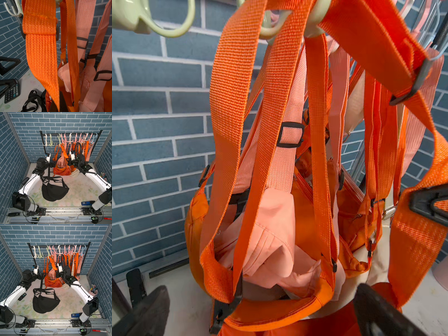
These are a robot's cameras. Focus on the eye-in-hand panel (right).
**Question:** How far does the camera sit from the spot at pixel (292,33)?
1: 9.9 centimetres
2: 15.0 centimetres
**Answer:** 1

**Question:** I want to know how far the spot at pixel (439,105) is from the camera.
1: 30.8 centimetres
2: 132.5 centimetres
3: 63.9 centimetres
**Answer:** 3

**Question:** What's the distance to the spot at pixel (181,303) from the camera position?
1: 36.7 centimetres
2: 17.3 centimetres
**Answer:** 1

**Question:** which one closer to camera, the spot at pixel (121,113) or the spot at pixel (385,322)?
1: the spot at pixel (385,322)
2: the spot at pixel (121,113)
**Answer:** 1

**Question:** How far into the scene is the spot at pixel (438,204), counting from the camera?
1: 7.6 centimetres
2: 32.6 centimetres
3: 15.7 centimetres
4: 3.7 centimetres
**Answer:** 3

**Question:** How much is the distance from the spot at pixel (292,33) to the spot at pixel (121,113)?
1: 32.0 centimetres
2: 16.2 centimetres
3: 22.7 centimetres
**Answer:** 1

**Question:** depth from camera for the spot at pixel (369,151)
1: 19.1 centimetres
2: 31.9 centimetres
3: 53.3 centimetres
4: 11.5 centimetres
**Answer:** 2

